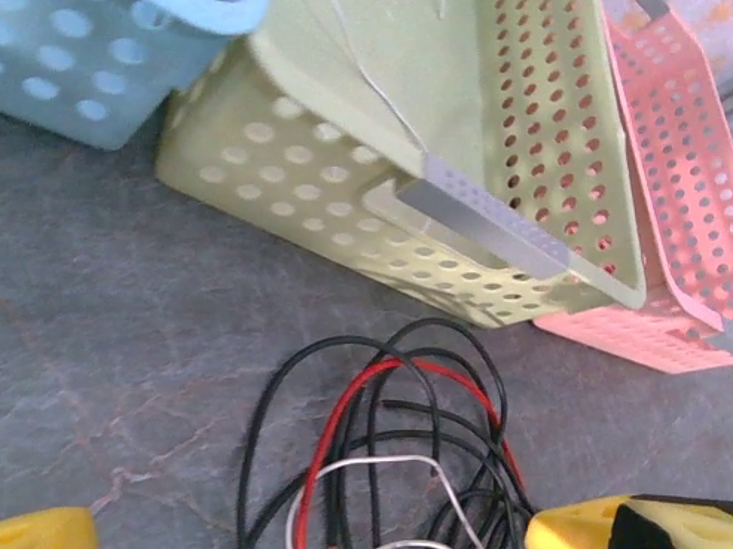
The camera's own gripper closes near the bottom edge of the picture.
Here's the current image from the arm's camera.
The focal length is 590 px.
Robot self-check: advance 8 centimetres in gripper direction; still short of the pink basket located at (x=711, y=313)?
Yes
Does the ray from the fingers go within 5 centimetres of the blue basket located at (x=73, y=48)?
No
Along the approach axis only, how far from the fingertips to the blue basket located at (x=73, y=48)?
Measured along the approach axis, the fingertips are short of the blue basket located at (x=73, y=48) by 9.6 centimetres.
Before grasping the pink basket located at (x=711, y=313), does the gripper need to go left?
No
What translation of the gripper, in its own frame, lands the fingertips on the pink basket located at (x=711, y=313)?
In the end effector's own frame, reaching the pink basket located at (x=711, y=313) takes a move of 19.0 centimetres to the right, 5.9 centimetres down and 21.0 centimetres forward.
